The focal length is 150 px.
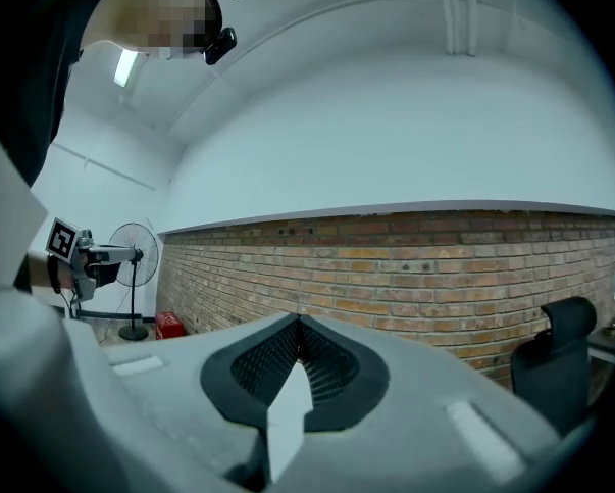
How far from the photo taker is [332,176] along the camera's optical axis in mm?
631

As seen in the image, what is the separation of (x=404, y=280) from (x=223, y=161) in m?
1.520

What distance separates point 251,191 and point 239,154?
0.463m

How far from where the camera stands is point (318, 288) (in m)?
0.719

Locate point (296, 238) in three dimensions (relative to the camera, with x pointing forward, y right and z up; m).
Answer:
(0.826, -0.060, 0.044)

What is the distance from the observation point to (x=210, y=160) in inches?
50.52

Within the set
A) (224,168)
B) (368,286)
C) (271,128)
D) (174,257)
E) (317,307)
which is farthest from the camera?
(174,257)

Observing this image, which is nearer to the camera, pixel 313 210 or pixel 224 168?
pixel 313 210

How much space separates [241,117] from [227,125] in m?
0.254

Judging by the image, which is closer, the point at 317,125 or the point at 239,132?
the point at 317,125

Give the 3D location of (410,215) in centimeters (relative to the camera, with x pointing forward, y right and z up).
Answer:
(58.2, 43.9, 12.8)

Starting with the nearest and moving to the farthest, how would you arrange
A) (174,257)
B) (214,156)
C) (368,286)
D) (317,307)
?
(368,286)
(317,307)
(214,156)
(174,257)

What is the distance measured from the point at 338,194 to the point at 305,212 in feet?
0.559

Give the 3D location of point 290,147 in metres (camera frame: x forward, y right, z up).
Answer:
(0.785, -0.097, 0.566)

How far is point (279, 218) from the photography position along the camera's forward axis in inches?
31.76

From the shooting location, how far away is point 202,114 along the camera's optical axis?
4.901 feet

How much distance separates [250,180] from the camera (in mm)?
890

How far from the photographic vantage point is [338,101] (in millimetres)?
696

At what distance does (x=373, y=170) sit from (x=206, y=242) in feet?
4.530

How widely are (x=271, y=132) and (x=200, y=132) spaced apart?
2.016 meters

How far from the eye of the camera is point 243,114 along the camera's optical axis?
3.966 ft

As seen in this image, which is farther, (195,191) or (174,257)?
(174,257)

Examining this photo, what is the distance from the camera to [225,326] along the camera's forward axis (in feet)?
3.080
